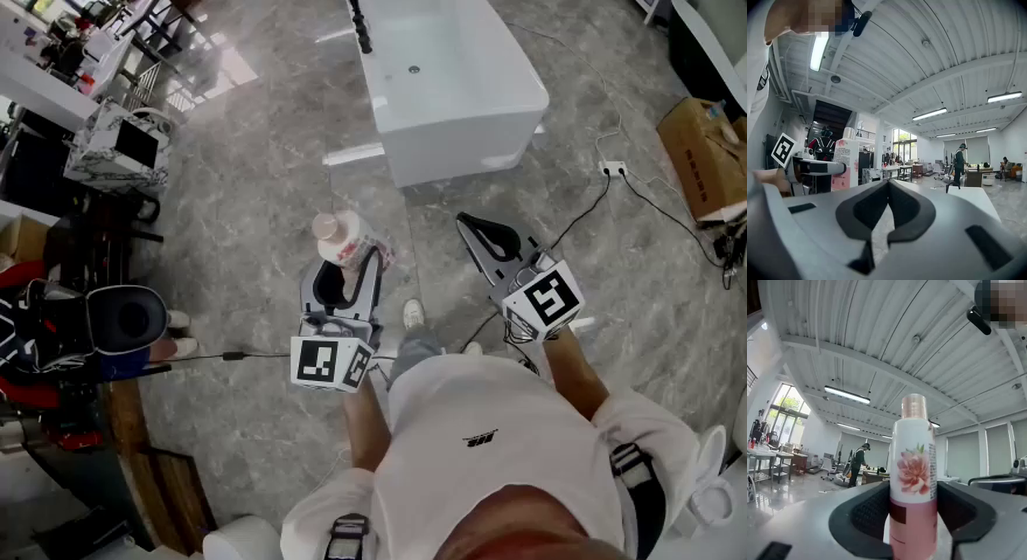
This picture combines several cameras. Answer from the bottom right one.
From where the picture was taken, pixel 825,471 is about 548 cm away.
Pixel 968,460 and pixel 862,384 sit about 457 cm from each other.
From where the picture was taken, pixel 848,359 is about 189 cm away.
